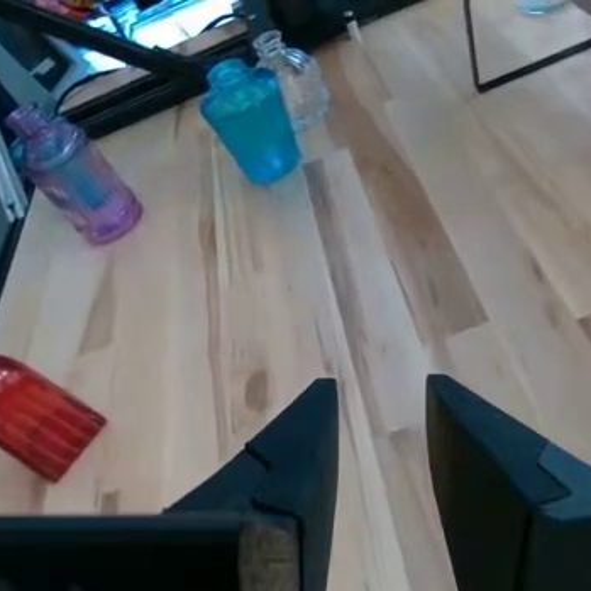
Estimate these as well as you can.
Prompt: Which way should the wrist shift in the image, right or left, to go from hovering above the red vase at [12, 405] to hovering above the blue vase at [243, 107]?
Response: right

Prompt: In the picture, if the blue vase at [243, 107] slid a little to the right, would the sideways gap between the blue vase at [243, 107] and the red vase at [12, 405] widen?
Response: yes

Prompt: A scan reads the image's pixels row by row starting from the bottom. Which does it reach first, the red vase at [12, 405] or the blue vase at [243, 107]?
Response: the red vase

